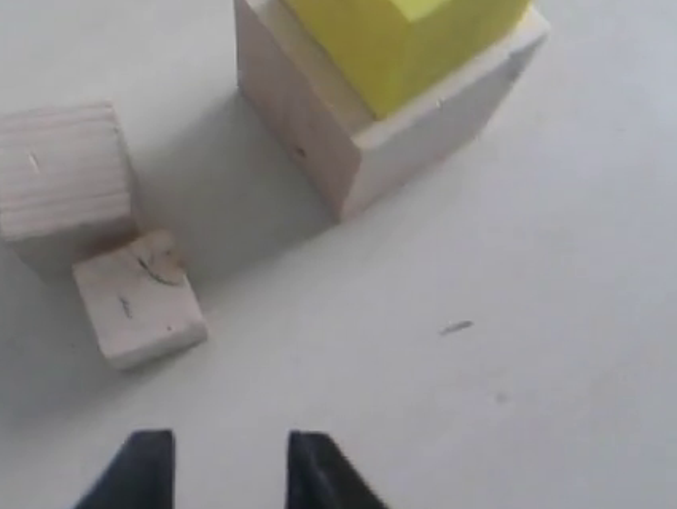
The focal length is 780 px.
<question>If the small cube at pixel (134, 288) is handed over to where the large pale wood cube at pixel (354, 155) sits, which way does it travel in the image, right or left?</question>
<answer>right</answer>
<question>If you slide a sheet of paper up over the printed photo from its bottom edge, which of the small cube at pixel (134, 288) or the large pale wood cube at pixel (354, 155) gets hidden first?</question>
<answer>the small cube</answer>
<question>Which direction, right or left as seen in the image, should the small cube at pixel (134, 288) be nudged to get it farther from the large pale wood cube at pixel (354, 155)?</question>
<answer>left</answer>
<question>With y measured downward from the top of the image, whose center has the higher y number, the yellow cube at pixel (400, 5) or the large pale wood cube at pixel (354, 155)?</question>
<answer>the large pale wood cube</answer>
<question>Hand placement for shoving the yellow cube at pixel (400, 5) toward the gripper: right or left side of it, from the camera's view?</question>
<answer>right</answer>
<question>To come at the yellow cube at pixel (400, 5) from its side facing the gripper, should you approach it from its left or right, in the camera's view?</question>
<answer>left</answer>
